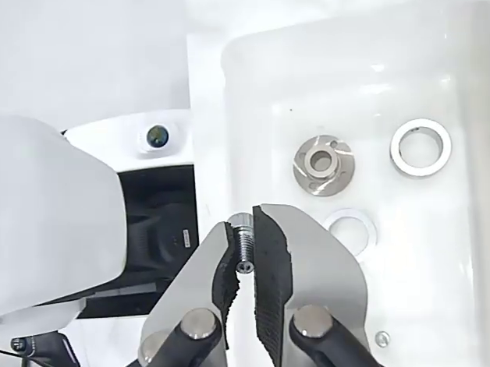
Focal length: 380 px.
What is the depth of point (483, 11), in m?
0.239
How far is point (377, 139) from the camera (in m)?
0.335
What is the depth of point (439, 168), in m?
0.307
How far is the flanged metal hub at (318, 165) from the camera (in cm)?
34.9
